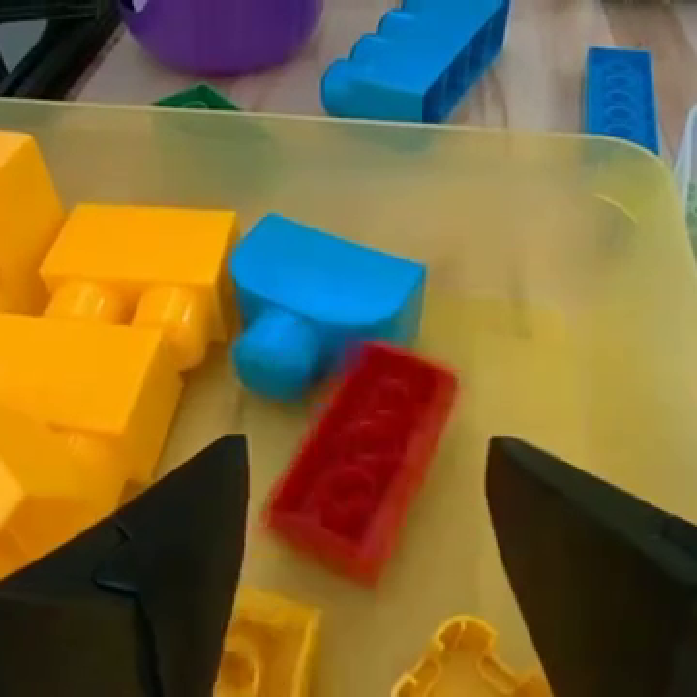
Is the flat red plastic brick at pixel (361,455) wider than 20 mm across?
yes
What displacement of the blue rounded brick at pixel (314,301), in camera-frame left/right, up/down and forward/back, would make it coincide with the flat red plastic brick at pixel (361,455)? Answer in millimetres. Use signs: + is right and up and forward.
[13, -45, -25]
